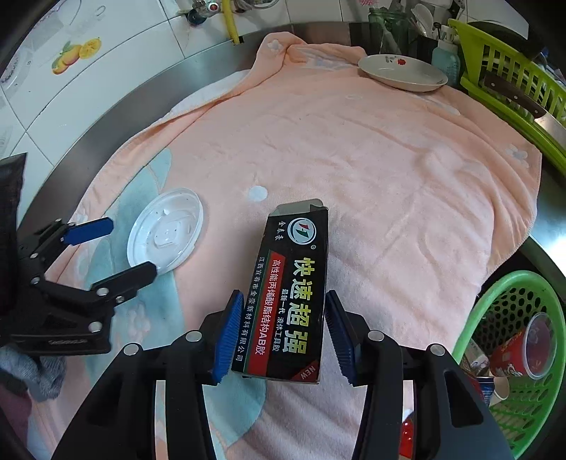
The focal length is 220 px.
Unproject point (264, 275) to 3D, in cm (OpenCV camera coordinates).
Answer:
(-1.0, 1.9, 11.7)

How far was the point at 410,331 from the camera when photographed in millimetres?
117

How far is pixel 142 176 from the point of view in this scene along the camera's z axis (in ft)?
0.910

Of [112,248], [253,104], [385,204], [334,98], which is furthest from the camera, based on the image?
[253,104]

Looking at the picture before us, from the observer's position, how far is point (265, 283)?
115mm

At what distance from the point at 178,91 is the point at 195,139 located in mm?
143

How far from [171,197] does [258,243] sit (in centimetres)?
11.8

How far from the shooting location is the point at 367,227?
160 millimetres

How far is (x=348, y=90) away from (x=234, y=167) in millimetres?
231

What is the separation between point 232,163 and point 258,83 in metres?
0.256

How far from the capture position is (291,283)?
11.2 centimetres

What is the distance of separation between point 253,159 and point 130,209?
183 mm

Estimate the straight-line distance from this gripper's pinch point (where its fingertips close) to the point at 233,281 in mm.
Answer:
52

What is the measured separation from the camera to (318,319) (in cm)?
10.1

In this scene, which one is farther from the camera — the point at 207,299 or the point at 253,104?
the point at 253,104

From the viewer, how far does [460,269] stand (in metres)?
0.126

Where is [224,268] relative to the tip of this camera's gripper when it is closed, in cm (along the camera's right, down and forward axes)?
(-4.8, -1.4, 4.1)

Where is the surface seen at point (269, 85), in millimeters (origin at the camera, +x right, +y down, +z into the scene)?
(-24, -295, 338)

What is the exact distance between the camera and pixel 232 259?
6.79 inches

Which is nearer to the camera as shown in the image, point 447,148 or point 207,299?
point 207,299

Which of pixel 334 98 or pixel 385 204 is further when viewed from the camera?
pixel 334 98

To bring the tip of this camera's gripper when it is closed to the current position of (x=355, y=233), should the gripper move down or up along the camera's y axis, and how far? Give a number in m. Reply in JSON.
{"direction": "up", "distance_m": 0.042}

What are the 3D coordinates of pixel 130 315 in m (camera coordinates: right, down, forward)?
(-0.147, 0.073, 0.165)

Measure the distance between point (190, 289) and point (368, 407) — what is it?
0.158 metres

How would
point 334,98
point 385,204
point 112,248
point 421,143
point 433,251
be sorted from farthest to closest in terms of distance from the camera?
1. point 334,98
2. point 112,248
3. point 421,143
4. point 385,204
5. point 433,251

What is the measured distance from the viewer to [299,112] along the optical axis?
26.3 centimetres

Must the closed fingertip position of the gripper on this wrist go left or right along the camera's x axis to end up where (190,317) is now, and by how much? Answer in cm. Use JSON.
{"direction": "left", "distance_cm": 7.4}
